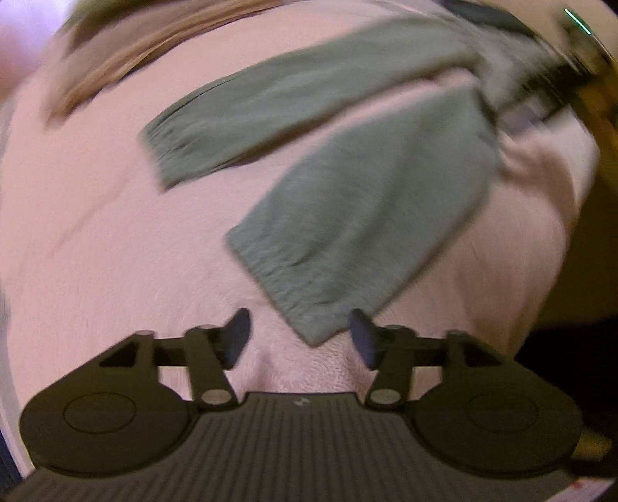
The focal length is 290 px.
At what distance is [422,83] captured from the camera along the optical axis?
0.365 meters

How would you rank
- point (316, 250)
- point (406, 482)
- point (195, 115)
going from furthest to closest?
1. point (195, 115)
2. point (316, 250)
3. point (406, 482)

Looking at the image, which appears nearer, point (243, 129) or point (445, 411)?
point (445, 411)

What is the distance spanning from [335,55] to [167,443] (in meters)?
0.515

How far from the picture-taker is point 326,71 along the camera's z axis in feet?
1.220

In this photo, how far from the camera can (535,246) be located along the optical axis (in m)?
0.241

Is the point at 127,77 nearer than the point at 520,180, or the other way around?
the point at 520,180

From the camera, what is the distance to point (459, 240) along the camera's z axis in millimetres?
247

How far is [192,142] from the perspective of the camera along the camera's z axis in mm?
327

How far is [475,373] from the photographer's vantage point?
6.3 cm

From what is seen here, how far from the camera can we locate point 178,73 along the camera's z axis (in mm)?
422

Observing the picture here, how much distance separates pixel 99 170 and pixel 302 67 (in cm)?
35.5

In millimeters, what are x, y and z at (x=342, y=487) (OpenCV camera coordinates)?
(6, 41, 40)

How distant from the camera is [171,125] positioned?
0.339 meters

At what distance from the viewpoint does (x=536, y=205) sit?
25.8 cm

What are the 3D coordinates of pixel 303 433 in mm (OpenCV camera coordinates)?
(-1, 37, 53)

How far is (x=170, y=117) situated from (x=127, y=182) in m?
0.110

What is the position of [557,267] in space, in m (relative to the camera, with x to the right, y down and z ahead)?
(0.278, 0.010, 0.234)

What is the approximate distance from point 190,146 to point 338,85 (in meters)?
0.218

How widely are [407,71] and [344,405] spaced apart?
470 millimetres

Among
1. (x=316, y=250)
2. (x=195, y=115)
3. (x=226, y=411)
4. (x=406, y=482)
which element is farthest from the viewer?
(x=195, y=115)

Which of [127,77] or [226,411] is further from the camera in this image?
[127,77]

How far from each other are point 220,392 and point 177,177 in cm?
31.1
